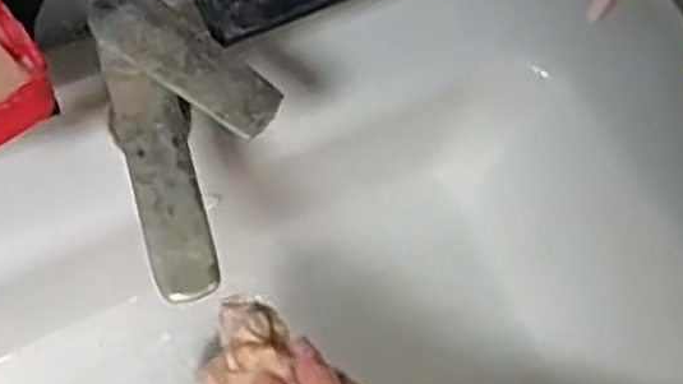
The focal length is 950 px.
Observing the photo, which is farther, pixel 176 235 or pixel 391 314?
pixel 391 314

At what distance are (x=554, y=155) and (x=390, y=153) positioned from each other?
5.06 inches

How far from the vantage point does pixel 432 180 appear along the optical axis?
77.3 cm

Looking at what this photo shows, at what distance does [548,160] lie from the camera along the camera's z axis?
0.756 metres

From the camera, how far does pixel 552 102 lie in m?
0.745

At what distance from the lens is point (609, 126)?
0.740 m

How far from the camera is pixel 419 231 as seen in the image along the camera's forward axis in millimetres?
778

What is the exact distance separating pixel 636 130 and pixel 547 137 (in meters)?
0.066

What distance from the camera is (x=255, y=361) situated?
20.49 inches

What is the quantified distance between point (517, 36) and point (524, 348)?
0.250 m

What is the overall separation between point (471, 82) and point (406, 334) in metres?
0.211

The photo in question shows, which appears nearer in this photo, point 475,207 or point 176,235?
point 176,235

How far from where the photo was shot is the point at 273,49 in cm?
72.3

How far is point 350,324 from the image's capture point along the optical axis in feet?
2.537

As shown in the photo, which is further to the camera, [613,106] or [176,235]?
[613,106]

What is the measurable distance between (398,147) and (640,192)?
186mm

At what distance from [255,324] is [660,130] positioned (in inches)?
14.53

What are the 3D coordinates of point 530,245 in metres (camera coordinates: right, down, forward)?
(0.151, 0.042, 0.772)

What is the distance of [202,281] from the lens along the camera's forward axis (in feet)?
1.670

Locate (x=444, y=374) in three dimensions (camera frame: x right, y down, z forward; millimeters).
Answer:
(83, 147, 783)

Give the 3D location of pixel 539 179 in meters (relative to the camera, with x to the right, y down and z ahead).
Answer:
(0.156, -0.011, 0.762)
